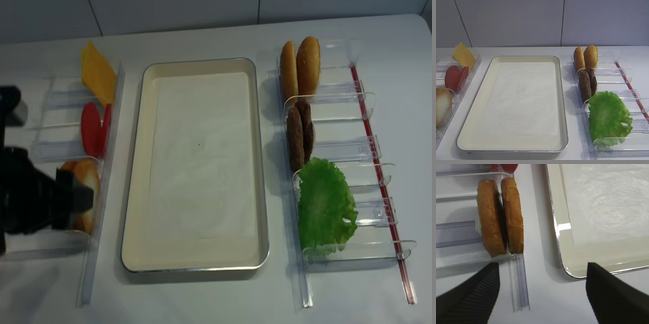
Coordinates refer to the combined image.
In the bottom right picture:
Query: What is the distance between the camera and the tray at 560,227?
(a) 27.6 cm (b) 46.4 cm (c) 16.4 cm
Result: (a) 27.6 cm
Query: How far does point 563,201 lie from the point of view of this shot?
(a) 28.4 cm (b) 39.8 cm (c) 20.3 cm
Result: (a) 28.4 cm
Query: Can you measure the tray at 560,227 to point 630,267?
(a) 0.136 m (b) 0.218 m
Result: (a) 0.136 m
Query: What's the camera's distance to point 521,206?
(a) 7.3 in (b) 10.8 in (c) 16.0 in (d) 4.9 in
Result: (b) 10.8 in
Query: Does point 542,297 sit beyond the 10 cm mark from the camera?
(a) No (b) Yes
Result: (b) Yes
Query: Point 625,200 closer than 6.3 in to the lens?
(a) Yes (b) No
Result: (b) No
